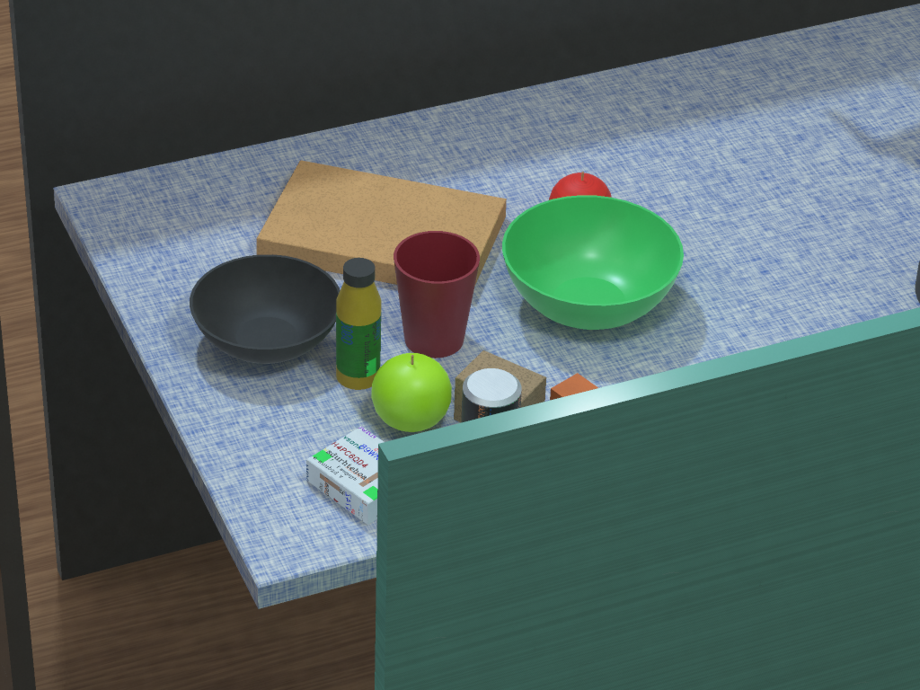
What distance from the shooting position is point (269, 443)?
8.635 feet

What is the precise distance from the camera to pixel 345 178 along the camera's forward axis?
9.582 feet

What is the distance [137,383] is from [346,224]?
493 millimetres

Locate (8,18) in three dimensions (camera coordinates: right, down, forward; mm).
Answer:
(-703, -509, 4347)

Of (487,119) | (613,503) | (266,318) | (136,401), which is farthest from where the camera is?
(136,401)

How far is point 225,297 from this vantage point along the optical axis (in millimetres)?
2767

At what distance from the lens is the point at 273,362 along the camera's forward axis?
2696 mm

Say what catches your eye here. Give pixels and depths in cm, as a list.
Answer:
- bottle (358, 326): 264.6 cm

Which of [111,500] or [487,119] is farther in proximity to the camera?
[111,500]

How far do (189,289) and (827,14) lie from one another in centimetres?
93.7

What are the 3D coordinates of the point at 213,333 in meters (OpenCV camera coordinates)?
(-0.241, -0.011, 2.730)

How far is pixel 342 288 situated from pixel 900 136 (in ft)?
2.45

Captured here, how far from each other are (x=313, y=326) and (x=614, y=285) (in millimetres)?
314

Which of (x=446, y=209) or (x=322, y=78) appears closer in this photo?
(x=446, y=209)

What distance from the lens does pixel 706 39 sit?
10.718 ft

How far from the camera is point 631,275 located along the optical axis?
111.42 inches

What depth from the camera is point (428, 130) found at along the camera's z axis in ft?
9.96

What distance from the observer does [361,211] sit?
2.88 meters
